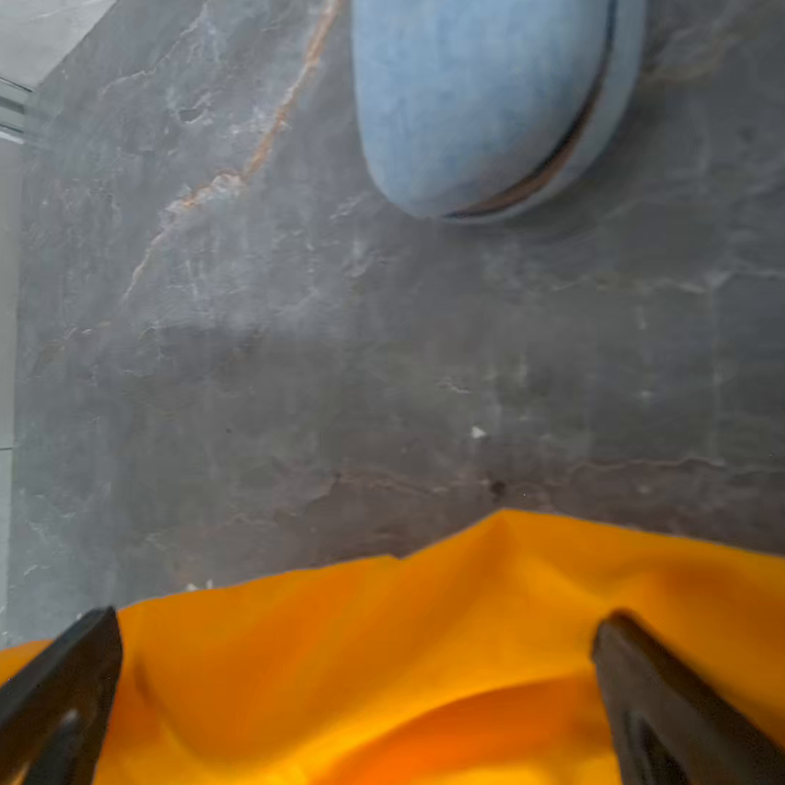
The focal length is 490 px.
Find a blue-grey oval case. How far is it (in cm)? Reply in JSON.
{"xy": [483, 60], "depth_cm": 8.8}
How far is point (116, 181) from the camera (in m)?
0.261
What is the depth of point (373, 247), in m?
0.143
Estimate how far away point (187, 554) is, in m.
0.205
